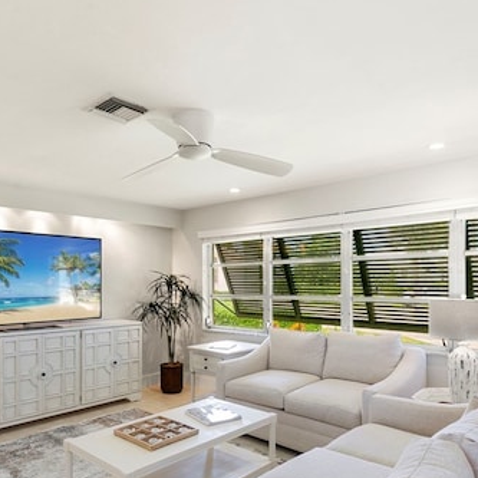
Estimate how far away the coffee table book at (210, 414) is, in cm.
281.2
